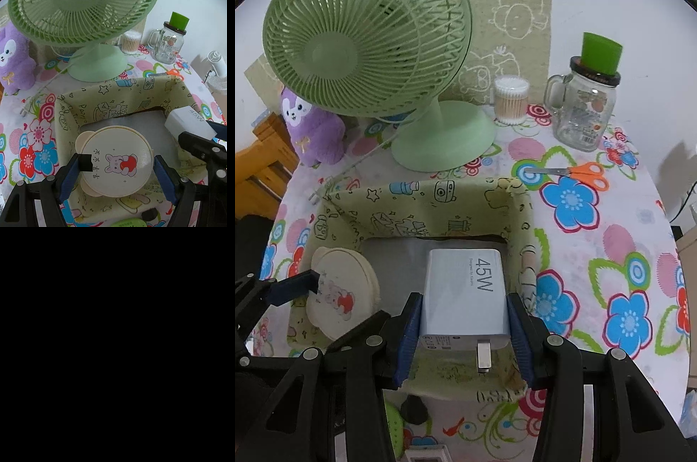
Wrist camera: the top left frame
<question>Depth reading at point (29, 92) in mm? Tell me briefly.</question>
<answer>I'd estimate 259 millimetres.</answer>
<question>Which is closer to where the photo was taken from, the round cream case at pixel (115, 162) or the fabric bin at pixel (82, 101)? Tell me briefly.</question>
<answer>The round cream case sits closer.</answer>
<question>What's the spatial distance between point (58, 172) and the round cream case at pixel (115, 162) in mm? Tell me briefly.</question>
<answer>That's roughly 54 millimetres.</answer>
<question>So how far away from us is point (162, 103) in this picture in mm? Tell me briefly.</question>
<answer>Depth: 211 millimetres.</answer>
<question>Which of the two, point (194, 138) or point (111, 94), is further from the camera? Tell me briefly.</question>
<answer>Point (111, 94) is farther.</answer>
